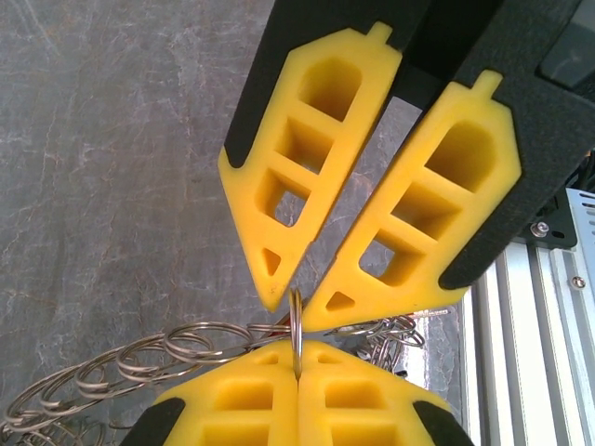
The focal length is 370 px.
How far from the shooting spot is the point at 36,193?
0.30 m

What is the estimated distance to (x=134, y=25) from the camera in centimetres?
41.1

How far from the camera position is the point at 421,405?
0.203 feet

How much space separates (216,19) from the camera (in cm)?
43.0

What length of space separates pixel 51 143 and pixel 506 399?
16.44 inches

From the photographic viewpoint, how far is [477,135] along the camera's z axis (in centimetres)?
6.7

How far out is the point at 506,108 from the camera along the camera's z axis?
0.06 meters

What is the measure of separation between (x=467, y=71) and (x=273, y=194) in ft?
0.16

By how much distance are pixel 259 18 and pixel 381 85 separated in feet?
1.43

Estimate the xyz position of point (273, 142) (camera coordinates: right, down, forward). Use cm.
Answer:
(-0.4, -1.7, 7.6)

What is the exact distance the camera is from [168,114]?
13.79 inches

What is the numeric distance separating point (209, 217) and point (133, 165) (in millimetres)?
86

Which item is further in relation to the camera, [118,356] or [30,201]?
[30,201]

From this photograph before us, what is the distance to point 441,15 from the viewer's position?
0.08 m

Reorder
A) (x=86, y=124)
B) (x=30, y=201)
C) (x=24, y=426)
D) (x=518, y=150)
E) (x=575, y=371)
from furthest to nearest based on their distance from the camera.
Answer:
(x=86, y=124) > (x=30, y=201) > (x=575, y=371) > (x=24, y=426) > (x=518, y=150)

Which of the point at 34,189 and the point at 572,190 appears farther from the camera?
the point at 572,190

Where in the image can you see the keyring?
[297, 335]

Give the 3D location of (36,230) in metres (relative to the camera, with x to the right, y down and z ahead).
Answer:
(-0.199, 0.005, 0.281)
